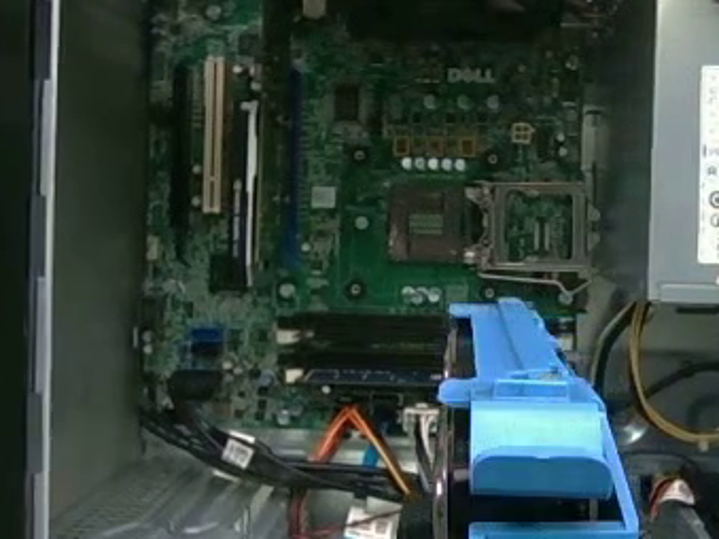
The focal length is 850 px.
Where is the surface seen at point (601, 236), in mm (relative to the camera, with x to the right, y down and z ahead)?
(125, -17, 423)

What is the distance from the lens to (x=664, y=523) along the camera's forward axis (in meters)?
0.403

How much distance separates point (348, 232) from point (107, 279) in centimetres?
12.8

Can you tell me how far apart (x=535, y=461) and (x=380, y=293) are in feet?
1.211

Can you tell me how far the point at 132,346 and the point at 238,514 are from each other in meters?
0.121

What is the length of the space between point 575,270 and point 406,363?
10.6 cm

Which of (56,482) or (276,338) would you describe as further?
(276,338)

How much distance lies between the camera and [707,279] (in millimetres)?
317

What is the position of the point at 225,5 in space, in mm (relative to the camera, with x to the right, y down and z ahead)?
(-74, -149, 475)

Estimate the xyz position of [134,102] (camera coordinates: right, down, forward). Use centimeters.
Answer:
(-12.1, -9.1, 46.9)

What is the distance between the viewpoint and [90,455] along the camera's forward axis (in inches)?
16.70

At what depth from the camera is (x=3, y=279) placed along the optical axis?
336mm

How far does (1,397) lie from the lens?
1.115 feet

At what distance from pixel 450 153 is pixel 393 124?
0.118 ft

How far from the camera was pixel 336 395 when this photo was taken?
47.4 centimetres

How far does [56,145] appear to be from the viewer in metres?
0.337

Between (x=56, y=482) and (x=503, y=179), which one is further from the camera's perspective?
(x=503, y=179)

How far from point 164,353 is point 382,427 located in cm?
13.2

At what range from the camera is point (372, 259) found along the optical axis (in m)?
0.476

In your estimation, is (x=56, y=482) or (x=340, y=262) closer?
(x=56, y=482)

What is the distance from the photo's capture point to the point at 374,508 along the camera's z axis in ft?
1.452

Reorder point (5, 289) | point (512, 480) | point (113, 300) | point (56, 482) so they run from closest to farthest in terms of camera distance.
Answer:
point (512, 480)
point (5, 289)
point (56, 482)
point (113, 300)

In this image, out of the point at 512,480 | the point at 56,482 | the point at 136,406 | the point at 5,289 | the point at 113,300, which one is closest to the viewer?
the point at 512,480
